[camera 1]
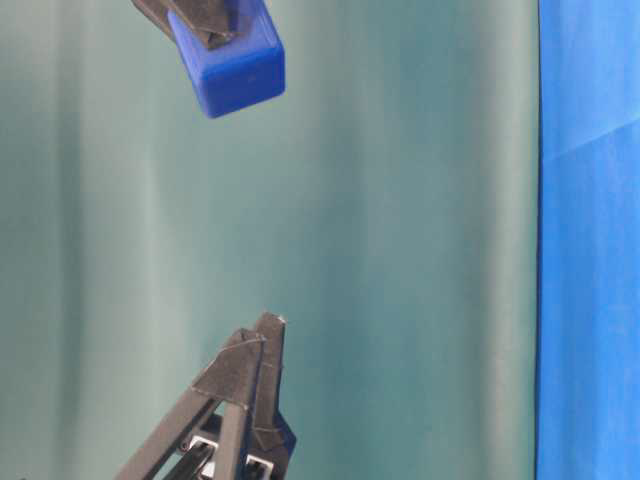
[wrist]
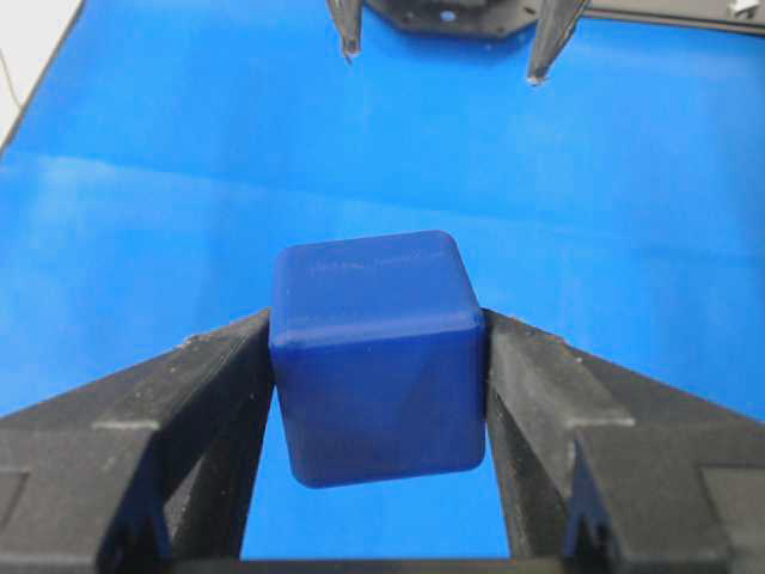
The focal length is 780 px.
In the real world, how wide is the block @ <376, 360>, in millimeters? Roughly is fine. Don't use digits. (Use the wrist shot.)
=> Thirty-seven millimetres
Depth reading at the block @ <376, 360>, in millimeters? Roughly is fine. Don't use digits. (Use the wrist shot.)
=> One hundred thirty-three millimetres
